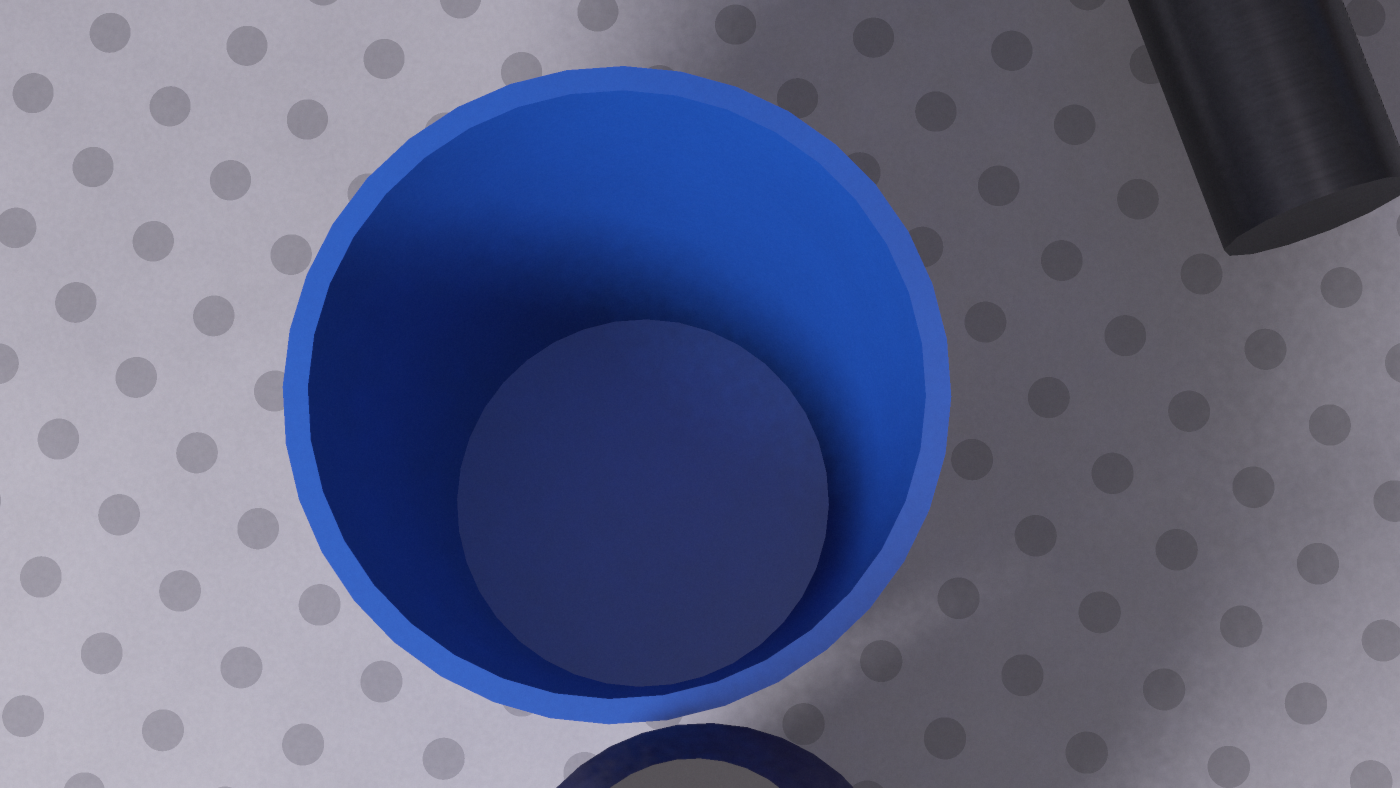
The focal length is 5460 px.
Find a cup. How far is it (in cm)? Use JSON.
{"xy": [616, 395], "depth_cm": 73.2}
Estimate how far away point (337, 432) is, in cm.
66.4
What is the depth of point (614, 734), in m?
0.728
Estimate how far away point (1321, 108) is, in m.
0.714
